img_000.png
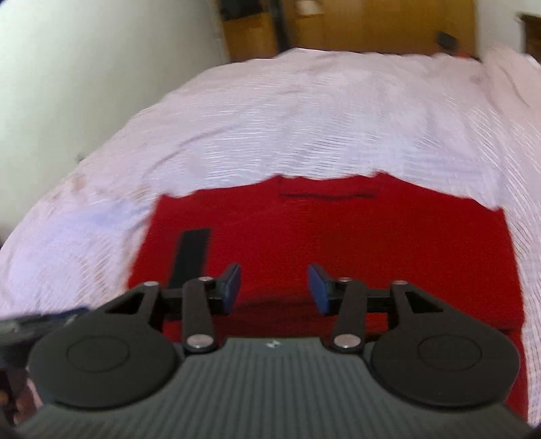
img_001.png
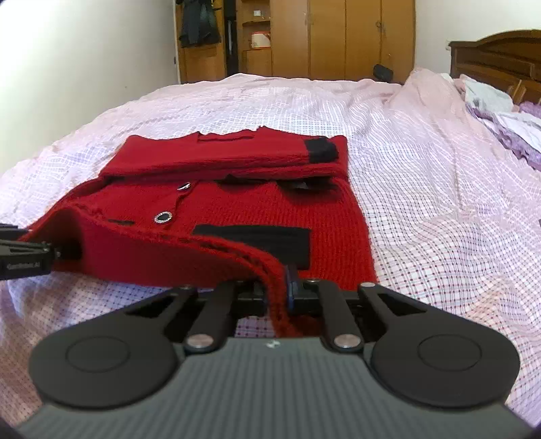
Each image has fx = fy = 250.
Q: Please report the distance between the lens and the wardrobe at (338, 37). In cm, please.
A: 211.8 centimetres.
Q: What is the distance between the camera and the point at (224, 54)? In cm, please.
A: 257.6 centimetres.
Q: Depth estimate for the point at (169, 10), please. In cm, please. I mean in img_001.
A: 227.2 centimetres.
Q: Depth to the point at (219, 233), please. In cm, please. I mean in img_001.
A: 23.5 centimetres.
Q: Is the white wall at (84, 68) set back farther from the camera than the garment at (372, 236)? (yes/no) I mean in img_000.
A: Yes.
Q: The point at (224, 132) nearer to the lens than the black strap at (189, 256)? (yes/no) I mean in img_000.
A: No.
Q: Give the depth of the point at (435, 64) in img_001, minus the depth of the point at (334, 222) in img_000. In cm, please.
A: 143.0 centimetres.
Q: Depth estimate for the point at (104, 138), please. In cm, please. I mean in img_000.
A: 148.5 centimetres.
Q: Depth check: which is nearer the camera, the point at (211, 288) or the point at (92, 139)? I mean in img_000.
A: The point at (211, 288).
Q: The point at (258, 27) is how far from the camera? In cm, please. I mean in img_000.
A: 227.9 centimetres.
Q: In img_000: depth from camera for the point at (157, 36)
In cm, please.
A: 172.5 centimetres.
